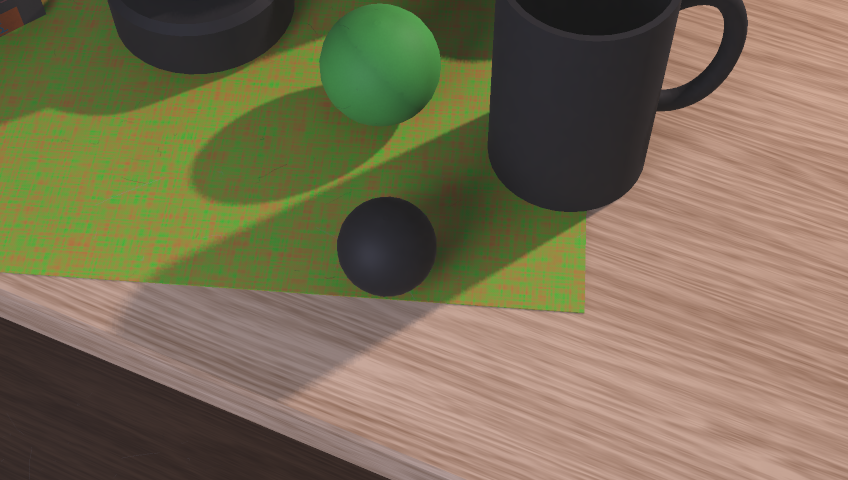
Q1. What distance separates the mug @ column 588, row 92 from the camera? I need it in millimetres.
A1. 494

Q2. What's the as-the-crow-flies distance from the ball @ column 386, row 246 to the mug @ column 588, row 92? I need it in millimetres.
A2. 103

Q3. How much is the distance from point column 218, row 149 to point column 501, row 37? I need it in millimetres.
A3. 158

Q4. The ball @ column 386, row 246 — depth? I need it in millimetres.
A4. 507

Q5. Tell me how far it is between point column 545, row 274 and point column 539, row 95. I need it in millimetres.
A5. 85

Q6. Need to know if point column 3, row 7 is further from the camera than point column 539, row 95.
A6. Yes

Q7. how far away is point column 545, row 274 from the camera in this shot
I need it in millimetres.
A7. 545

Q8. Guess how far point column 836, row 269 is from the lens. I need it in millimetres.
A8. 546

